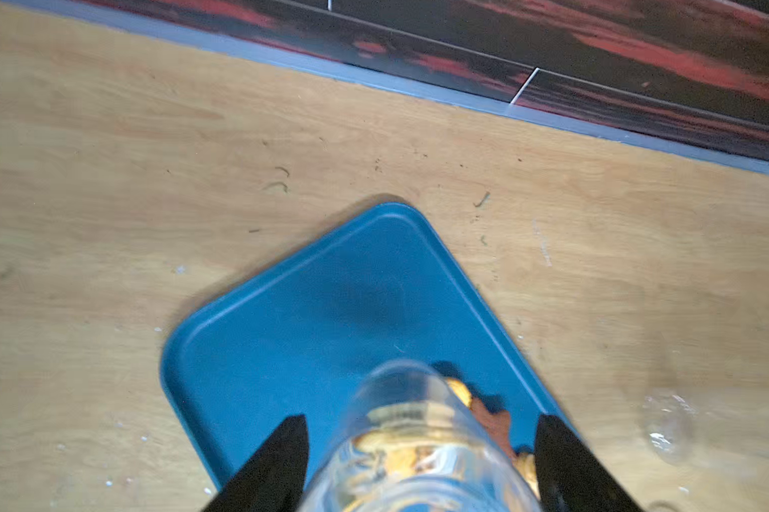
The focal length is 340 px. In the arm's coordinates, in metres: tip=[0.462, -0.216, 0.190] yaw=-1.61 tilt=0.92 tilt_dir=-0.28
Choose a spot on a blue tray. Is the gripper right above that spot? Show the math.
Blue tray: at (371, 298)
Going straight down, the gripper lands at: (415, 433)
Gap right in the picture ≈ 0.016 m (as if seen from straight overhead; perspective puts the point's pixel left of the landing spot)
Gap up in the picture ≈ 0.081 m
Picture right, in the arm's axes = (cos(yaw), sin(yaw)) = (cos(-1.61), sin(-1.61)) = (-0.039, -0.999)
Picture up, in the arm's axes = (-sin(yaw), cos(yaw)) = (0.999, -0.039)
Move = gap right × picture right + gap up × picture up = 0.016 × (-0.039, -0.999) + 0.081 × (0.999, -0.039) = (0.080, -0.019) m
Target = tip + move = (0.462, -0.216) + (0.080, -0.019) = (0.542, -0.235) m
Length of the move = √(0.080² + (-0.019)²) = 0.082 m
Lined up (within 0.02 m)? 0.082 ≥ 0.02, so no
